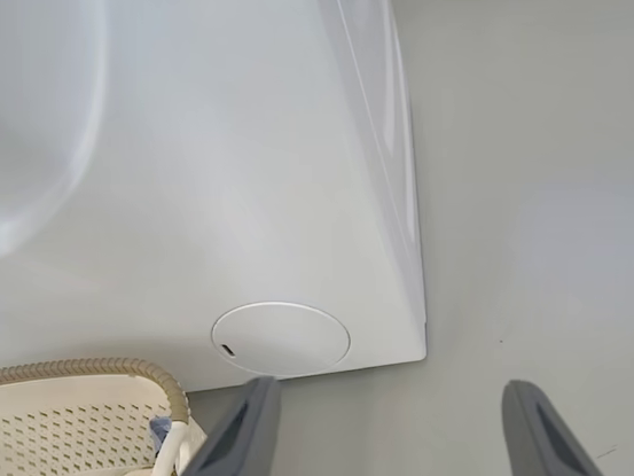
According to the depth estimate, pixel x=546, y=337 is 44 cm from the camera.
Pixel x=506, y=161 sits 59 cm from the camera.
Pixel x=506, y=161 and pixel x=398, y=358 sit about 26 cm from each other.
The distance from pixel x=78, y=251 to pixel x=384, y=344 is 22 cm.
